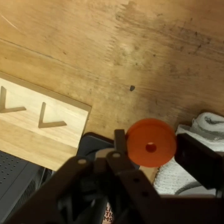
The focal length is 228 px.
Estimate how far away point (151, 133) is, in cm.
15.3
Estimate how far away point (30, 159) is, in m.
0.306
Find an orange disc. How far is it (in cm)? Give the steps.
Pixel: (150, 132)
Edges: (151, 118), (151, 167)
Size in pixels = 167 − 118 = 49 px
Actual size ≈ 3.5 cm
Distance = focal length × actual size / size in pixels = 228 × 3.5 / 49 = 16.3 cm
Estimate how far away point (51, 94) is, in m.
0.246
